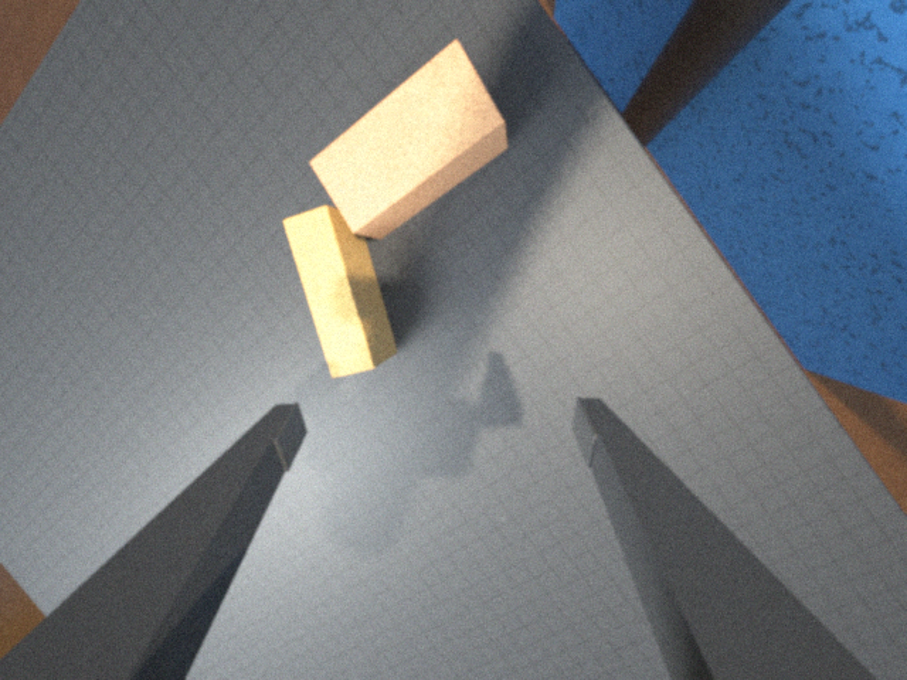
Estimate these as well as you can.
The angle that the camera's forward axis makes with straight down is 15°.
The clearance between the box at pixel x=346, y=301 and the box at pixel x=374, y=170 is 0.6 cm.
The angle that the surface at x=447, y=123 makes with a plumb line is 90°.
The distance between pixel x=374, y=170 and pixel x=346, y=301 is 8.9 cm.
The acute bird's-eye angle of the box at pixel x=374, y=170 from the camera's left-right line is 32°.
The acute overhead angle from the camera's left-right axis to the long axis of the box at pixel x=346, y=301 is 75°.
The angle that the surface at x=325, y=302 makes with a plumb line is 90°.
